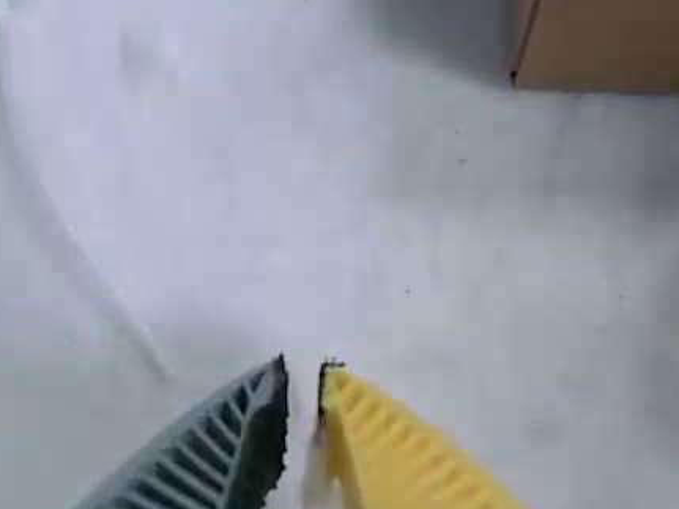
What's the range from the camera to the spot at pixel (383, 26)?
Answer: 18.5 centimeters
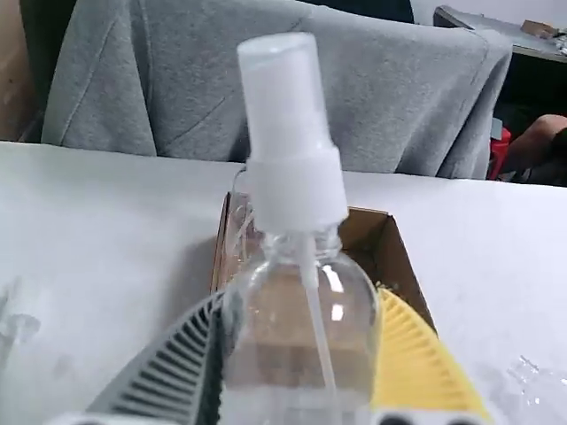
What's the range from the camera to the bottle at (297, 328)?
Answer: 9.4 centimeters
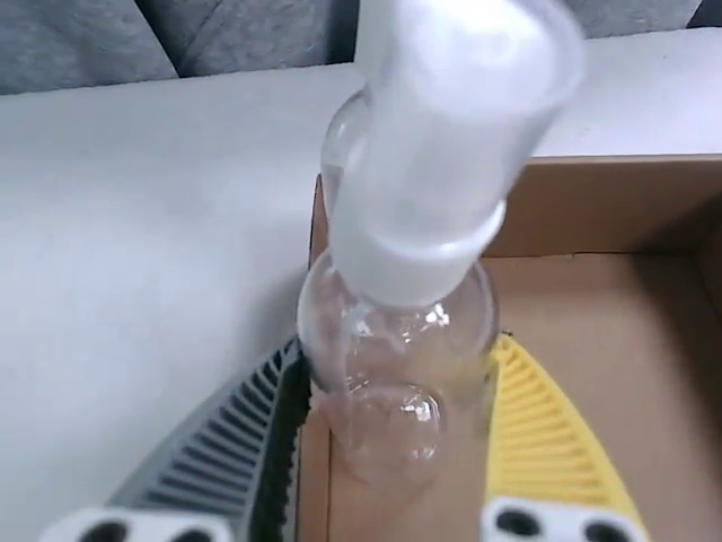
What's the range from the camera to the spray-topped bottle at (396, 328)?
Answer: 10.2 centimeters
